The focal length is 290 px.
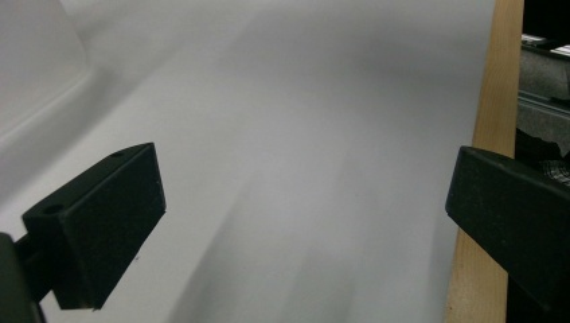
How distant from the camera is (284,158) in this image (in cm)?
15.6

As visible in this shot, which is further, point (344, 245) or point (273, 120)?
point (273, 120)

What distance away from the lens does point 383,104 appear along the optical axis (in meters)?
0.18

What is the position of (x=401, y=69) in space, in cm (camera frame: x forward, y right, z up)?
(20.0, 8.0, 6.4)

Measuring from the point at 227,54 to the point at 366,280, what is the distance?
166 millimetres

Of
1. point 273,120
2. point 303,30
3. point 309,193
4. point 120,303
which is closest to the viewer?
point 120,303

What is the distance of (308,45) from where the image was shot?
0.21m

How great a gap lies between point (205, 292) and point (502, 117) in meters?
0.20

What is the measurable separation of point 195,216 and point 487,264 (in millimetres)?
133

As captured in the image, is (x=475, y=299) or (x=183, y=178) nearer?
(x=475, y=299)

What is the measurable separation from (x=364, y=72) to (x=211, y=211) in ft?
0.45

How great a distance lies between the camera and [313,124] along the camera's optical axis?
0.17 metres

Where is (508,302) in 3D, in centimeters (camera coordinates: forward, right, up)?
(12.5, 9.6, -6.1)

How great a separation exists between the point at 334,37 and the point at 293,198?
0.455ft

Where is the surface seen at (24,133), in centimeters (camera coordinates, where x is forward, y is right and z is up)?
(15.8, -14.2, 1.5)

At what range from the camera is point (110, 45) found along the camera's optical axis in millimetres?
204

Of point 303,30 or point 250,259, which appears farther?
point 303,30

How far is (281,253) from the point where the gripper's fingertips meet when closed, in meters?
0.04

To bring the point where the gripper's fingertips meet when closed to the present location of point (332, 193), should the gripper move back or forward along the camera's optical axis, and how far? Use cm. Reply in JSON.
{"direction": "forward", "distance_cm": 3.3}

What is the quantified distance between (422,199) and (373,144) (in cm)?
3.9

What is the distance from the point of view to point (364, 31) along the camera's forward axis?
0.22 metres

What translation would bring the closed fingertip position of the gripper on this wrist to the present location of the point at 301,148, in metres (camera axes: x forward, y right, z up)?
(0.048, -0.001, 0.009)

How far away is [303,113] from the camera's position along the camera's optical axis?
174 millimetres

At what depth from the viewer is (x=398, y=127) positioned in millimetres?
171

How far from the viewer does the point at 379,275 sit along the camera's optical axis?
123 millimetres

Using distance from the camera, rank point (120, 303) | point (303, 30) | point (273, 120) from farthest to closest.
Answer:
point (303, 30)
point (273, 120)
point (120, 303)

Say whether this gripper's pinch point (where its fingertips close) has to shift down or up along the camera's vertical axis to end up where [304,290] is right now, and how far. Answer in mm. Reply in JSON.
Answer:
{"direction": "down", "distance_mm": 50}
